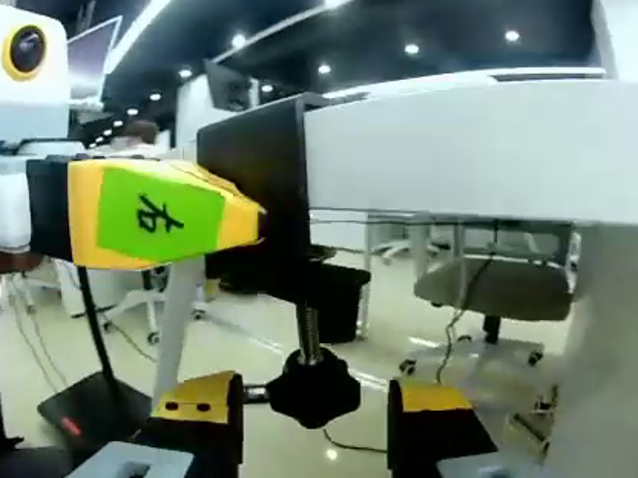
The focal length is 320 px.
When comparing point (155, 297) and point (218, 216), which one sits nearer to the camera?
point (218, 216)

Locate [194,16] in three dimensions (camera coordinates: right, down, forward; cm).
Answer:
(-153.1, -267.9, 302.5)

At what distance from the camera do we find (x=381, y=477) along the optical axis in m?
0.657

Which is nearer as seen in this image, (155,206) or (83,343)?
(155,206)

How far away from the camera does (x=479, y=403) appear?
2.914 ft

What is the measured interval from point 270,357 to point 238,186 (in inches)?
54.52

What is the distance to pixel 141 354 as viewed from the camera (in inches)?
48.87

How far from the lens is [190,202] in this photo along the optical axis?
7.0 cm

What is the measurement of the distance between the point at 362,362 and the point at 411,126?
1357mm

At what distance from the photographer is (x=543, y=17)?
2383 millimetres

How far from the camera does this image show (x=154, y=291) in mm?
1546

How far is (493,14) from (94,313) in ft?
14.034

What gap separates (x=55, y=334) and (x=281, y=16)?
3.863 m

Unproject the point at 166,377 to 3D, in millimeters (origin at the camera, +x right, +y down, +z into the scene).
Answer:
(-367, 340, 670)

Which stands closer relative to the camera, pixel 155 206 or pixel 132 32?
pixel 155 206

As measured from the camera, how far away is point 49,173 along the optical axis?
0.060 m

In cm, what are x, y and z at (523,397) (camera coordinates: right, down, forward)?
(69.9, 55.9, 85.5)

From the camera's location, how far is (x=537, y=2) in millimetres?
2173

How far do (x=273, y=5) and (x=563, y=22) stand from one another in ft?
11.434

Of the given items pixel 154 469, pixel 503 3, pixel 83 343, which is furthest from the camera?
pixel 503 3

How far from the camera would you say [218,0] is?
2.806 metres

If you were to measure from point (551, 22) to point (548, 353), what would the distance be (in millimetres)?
3736

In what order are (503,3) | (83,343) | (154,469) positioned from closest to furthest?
(154,469) → (83,343) → (503,3)
